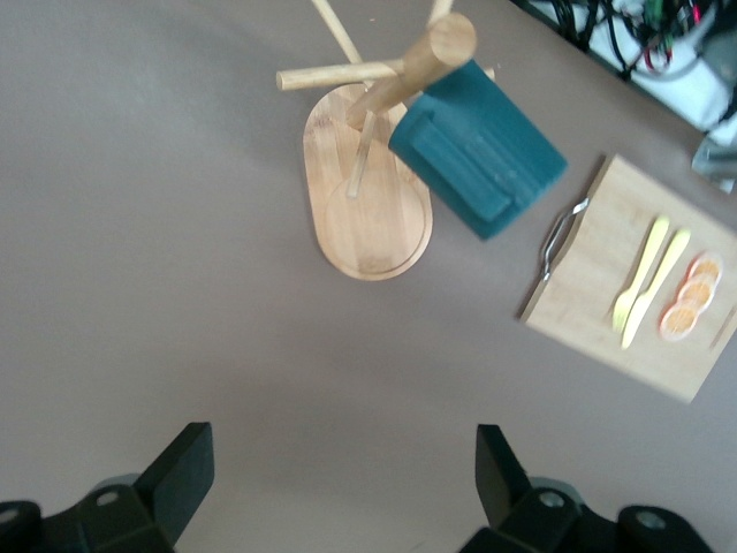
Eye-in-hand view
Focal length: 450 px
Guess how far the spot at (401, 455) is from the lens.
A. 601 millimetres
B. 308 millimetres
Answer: A. 601 millimetres
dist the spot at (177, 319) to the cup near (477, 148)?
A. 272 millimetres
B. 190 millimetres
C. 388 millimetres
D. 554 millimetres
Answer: C. 388 millimetres
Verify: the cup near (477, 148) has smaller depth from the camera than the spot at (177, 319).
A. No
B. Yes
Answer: B. Yes
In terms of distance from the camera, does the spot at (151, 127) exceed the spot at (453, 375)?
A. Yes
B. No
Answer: B. No
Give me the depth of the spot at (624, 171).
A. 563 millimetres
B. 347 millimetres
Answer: A. 563 millimetres
